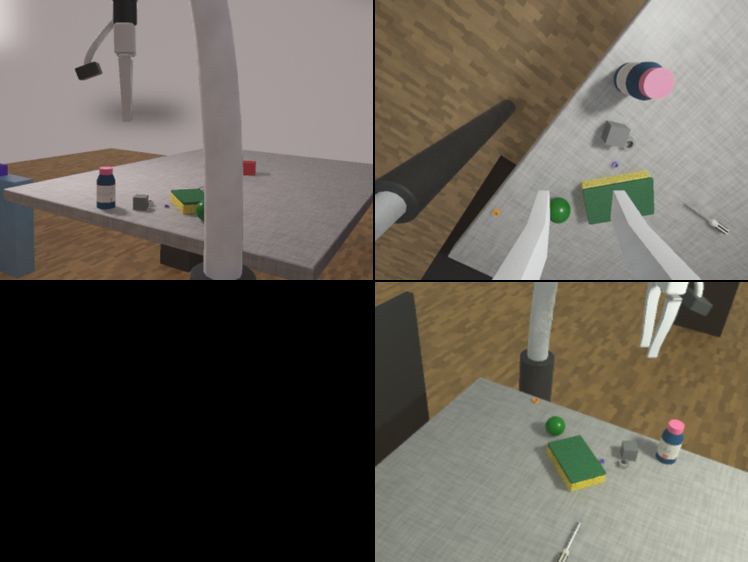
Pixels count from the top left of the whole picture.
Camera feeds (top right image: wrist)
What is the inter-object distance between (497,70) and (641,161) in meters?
0.910

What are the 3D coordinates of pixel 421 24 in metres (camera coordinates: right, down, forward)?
(-0.665, -0.551, 0.915)

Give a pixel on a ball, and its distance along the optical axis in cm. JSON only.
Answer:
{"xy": [559, 210], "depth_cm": 31.0}

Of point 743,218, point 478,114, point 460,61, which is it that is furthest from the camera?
point 478,114

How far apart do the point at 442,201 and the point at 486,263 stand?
1.099m

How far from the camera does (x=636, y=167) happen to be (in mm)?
327

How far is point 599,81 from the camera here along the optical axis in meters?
0.275

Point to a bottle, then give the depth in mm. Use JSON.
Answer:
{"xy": [644, 80], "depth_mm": 191}

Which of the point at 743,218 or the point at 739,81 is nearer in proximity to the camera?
the point at 739,81

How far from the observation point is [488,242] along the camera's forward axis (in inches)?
15.10

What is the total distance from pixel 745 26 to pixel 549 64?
2.724 ft

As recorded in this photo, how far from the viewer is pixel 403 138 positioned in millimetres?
1119

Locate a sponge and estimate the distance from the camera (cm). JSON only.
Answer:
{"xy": [604, 192], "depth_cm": 31.1}

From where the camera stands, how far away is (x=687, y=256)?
40.7cm

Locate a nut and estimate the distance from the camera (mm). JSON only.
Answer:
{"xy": [630, 144], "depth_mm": 307}

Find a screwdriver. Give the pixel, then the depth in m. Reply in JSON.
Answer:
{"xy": [711, 221], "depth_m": 0.361}

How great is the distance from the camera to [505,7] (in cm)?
89.4

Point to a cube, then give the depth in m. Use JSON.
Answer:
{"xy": [615, 134], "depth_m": 0.274}

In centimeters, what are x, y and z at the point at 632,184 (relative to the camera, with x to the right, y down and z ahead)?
(11.3, 7.2, 30.6)

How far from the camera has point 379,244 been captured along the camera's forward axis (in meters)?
1.415

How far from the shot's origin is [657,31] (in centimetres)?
25.3

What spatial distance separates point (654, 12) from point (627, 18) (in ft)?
2.679

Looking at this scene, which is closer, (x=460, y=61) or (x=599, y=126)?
(x=599, y=126)
